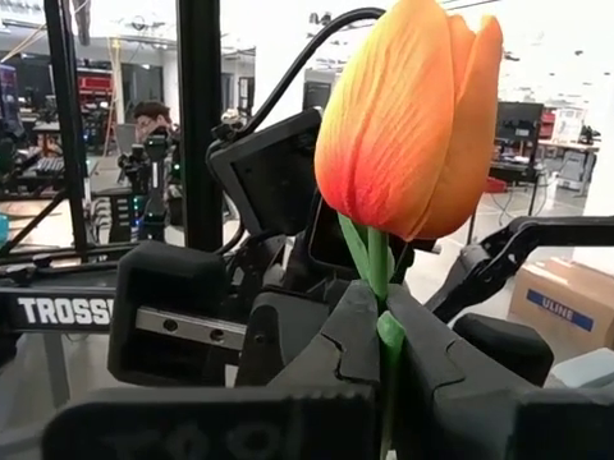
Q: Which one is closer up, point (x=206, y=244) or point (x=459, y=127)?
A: I'd say point (x=459, y=127).
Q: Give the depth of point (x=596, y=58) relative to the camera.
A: 354.6 centimetres or so.
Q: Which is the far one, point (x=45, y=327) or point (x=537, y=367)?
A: Point (x=45, y=327) is further away.
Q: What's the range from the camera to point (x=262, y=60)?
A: Somewhere near 402.3 centimetres.
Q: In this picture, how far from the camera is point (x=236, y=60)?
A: Roughly 404.0 centimetres from the viewpoint.
